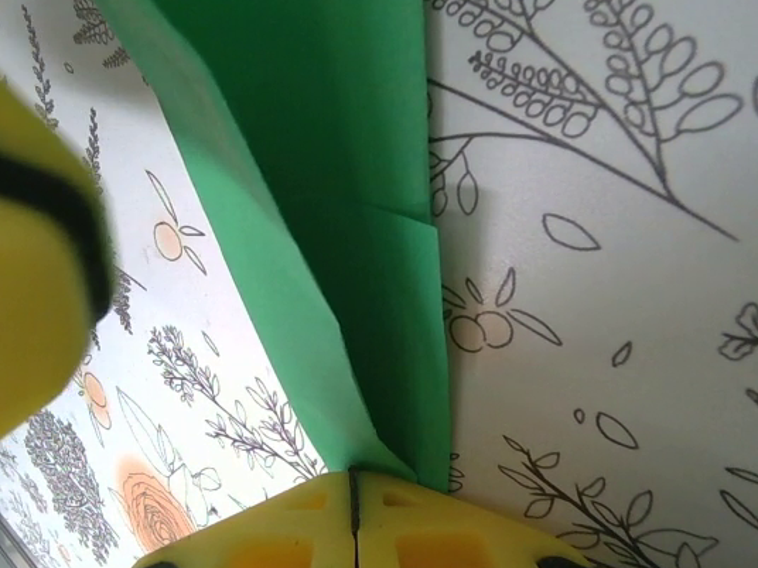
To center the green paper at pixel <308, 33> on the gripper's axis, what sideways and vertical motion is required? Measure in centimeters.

left by 0.6 centimeters / up by 7.1 centimeters

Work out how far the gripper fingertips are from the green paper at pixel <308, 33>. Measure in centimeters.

7.2 centimeters

